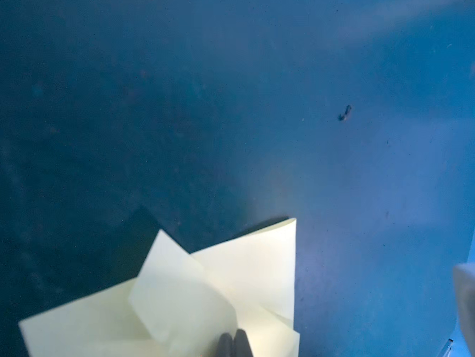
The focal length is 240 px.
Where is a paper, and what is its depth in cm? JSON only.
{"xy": [95, 352], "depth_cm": 6.7}
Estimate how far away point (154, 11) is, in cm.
6.7
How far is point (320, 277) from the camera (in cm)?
13.2
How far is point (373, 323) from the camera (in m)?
0.188
